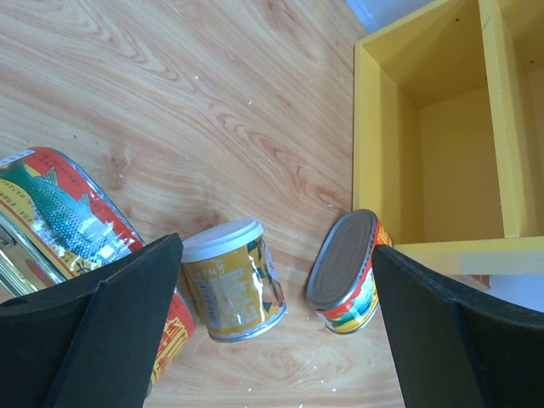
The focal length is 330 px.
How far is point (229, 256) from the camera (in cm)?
22.5
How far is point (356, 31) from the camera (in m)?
0.55
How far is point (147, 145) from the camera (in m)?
0.26
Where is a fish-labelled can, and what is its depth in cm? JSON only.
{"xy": [341, 288], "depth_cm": 33.5}
